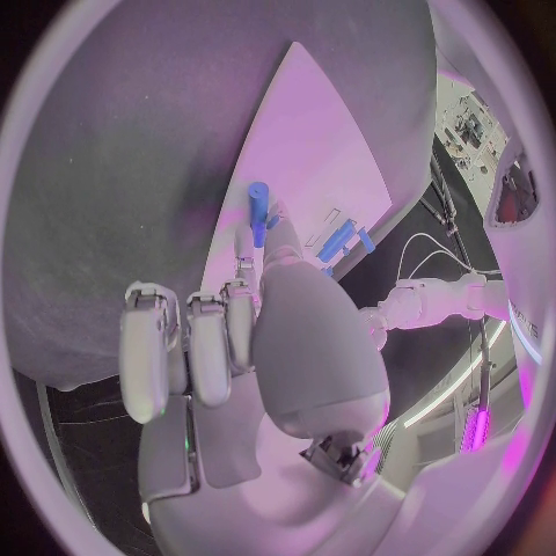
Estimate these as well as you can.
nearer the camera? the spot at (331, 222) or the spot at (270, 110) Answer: The spot at (270, 110)
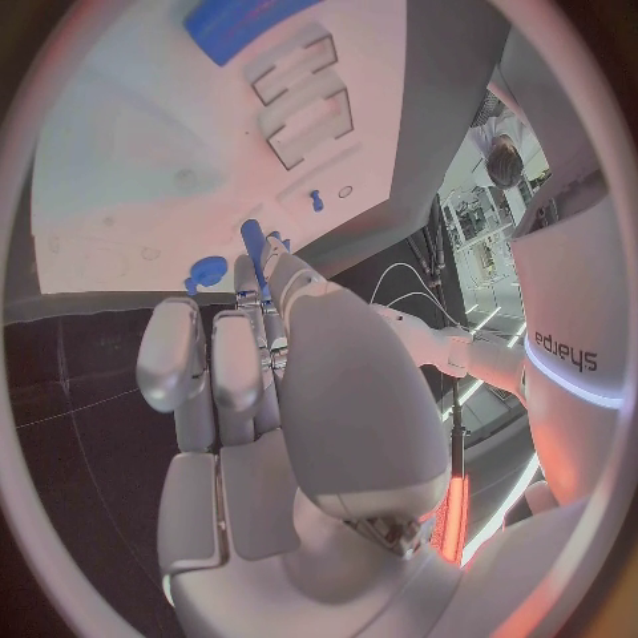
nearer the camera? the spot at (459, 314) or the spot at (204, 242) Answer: The spot at (204, 242)
